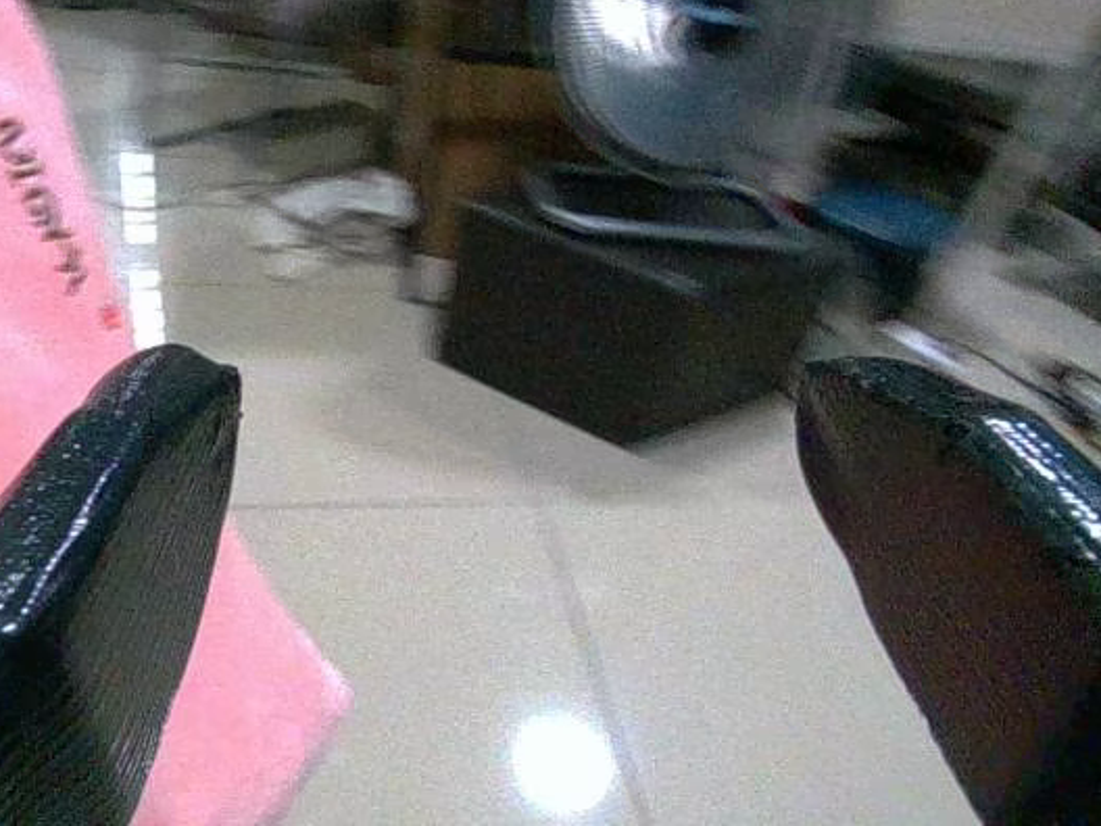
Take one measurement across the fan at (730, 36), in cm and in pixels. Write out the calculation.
True size ≈ 39.8 cm
Edges: (536, 27), (848, 43)
Apparent size = √((848 − 536)² + (43 − 27)²) = 312 px
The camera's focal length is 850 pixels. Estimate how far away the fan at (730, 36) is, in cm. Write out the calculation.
Distance = focal length × true size / apparent size = 850 × 39.8 / 312 = 108.4 cm
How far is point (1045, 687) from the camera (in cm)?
6.8
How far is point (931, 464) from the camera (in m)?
0.07
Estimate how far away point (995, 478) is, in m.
0.07
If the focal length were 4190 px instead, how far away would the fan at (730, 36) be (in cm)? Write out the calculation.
Distance = focal length × true size / apparent size = 4190 × 39.8 / 312 = 534.5 cm
